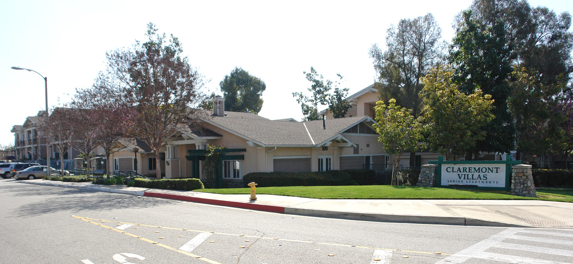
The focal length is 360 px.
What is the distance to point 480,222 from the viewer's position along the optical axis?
9.23m

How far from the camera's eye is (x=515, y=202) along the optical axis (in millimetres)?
12234

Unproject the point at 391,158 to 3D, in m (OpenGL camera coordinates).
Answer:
(8.64, -2.18, -29.81)

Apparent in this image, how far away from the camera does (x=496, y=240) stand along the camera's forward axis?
291 inches

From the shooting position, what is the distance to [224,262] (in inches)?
238

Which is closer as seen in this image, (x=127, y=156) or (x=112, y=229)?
(x=112, y=229)

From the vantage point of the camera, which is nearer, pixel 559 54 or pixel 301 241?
pixel 301 241

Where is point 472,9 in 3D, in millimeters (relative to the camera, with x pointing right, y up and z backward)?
(14403, 9454, -28109)

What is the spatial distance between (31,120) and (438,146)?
2596 inches

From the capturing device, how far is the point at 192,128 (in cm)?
2312

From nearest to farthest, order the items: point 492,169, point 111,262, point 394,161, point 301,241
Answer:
point 111,262 → point 301,241 → point 492,169 → point 394,161

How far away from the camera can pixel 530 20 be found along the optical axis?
2744 cm

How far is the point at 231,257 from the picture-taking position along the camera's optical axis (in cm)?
633

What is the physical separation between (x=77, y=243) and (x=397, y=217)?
7.73m

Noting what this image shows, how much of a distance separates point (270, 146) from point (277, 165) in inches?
75.7

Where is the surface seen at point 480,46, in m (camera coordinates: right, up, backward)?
(12.48, 5.52, -23.38)

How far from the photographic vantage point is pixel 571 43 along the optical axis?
28.4 m

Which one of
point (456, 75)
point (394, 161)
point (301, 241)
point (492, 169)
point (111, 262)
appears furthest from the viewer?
point (456, 75)

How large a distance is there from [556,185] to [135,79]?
25423 millimetres

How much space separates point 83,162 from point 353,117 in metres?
31.8

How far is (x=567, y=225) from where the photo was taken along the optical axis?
29.5 feet

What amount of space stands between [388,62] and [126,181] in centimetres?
2044

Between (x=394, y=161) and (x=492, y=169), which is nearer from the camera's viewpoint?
(x=492, y=169)
